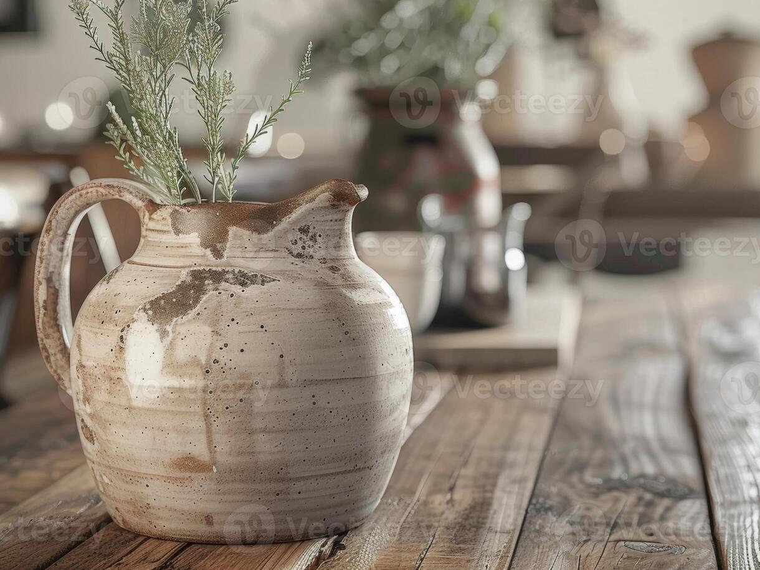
What would you say the width of the cream colored pottery at (231,366) is?
Answer:
234mm
what is distance of the pitcher handle to the camera
Answer:
891mm
